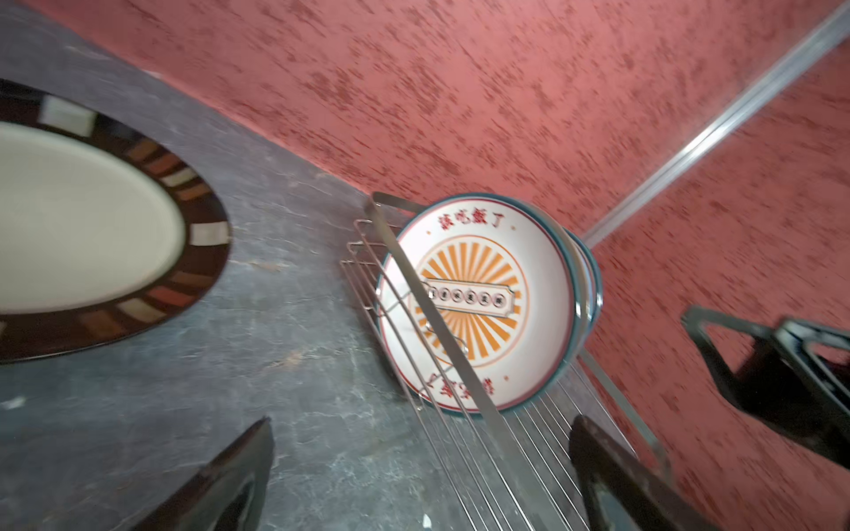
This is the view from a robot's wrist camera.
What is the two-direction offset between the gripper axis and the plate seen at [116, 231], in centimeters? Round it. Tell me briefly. About 23cm to the left and 1cm up.
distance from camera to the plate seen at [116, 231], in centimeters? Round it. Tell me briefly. It's about 22cm away.
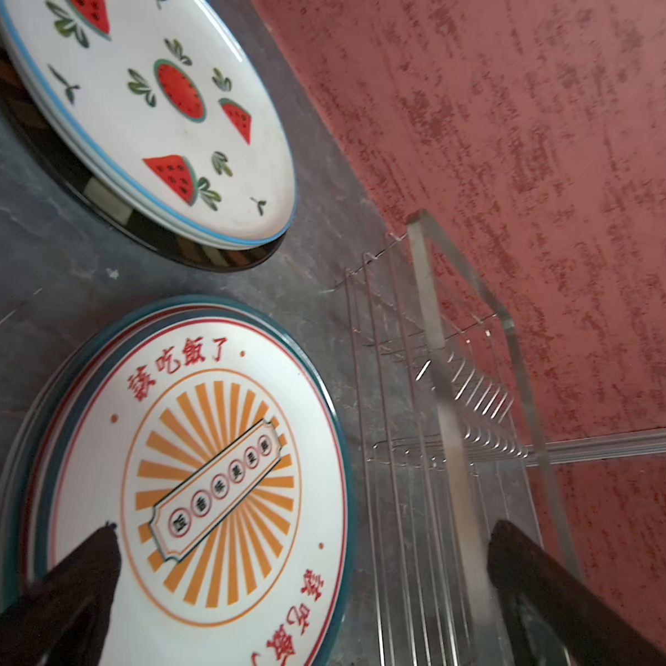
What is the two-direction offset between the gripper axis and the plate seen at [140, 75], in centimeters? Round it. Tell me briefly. About 9cm to the left and 12cm up.
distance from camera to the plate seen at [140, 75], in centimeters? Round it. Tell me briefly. It's about 22cm away.
